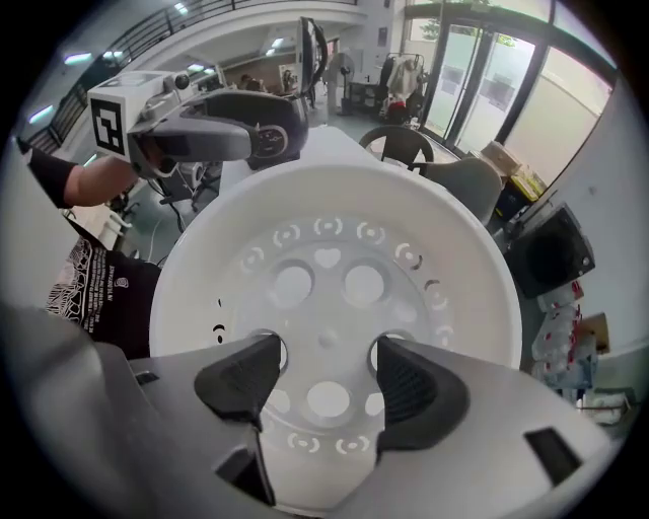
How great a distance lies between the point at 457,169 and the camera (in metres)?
0.714

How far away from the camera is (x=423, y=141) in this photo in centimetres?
90.0

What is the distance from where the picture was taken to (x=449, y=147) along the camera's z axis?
7.527 ft

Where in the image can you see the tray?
(334, 252)

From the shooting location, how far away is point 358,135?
2524 millimetres

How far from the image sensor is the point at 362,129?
269.8 centimetres

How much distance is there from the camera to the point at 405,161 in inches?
44.06

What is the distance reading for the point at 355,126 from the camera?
280.3 cm
